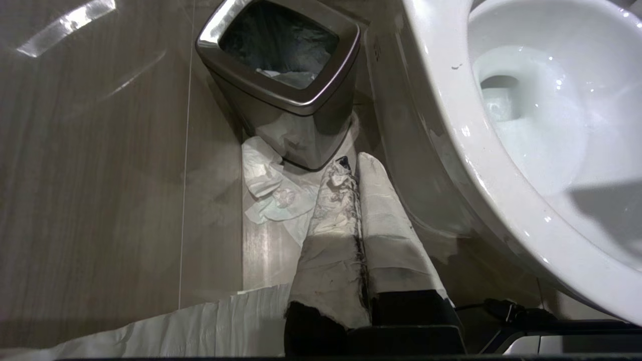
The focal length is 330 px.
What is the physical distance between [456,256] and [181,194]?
0.540 meters

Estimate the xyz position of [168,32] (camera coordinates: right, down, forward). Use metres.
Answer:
(-0.223, -0.219, 0.464)

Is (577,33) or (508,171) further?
(577,33)

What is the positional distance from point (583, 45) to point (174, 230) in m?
0.619

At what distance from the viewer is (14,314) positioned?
198mm

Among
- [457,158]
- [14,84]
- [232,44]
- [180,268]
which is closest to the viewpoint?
[14,84]

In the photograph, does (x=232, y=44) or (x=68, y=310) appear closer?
(x=68, y=310)

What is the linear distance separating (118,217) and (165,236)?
0.085 metres

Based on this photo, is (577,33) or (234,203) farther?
(234,203)

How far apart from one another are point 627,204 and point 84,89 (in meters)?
0.612

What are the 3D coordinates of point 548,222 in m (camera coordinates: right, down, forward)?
(0.207, 0.035, 0.297)

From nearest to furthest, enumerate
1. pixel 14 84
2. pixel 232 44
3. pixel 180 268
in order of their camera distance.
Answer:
pixel 14 84 → pixel 180 268 → pixel 232 44

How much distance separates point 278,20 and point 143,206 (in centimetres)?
40.5

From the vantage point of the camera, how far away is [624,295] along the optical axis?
0.277 metres

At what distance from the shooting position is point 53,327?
0.222m

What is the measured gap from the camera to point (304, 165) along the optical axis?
735 millimetres

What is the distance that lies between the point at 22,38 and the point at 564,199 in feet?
1.933

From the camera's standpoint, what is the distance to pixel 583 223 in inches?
16.03

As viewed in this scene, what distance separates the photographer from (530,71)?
510 mm

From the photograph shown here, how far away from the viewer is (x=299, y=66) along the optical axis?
0.644 metres

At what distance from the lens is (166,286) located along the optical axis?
37.2 cm

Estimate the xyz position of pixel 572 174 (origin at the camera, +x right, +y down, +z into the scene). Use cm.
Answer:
(35.1, -1.5, 45.6)

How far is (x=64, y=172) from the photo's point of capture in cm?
24.8
